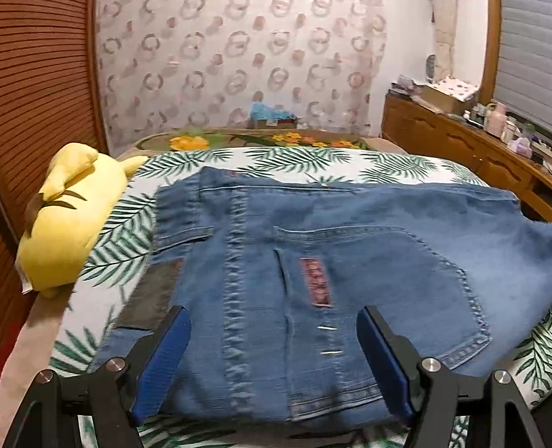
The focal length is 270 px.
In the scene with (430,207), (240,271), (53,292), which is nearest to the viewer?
(240,271)

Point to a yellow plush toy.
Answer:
(65,228)

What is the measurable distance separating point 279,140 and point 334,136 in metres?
0.353

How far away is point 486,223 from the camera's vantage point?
278mm

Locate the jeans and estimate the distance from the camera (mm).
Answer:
(324, 281), 186 mm

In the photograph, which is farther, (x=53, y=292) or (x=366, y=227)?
(x=53, y=292)

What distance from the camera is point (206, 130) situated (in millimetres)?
1358

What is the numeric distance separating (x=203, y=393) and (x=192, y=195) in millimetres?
166

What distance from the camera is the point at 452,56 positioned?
1.540 meters

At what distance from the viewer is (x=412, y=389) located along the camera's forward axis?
2.37 inches

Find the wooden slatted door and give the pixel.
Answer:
[25, 101]

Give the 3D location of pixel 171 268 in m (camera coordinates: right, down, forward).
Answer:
(-0.078, 0.032, 0.191)

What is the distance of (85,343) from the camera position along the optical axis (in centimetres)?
14.5

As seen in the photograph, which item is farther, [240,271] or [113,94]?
[113,94]

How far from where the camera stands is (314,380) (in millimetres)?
124

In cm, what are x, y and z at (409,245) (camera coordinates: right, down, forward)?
(11.8, 1.8, 21.9)

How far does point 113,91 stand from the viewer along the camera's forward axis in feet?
5.274

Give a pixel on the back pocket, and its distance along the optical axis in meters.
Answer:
[390, 299], 0.174 meters

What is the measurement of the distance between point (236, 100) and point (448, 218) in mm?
1920

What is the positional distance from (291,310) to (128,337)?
104 millimetres

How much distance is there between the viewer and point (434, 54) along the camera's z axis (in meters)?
1.712
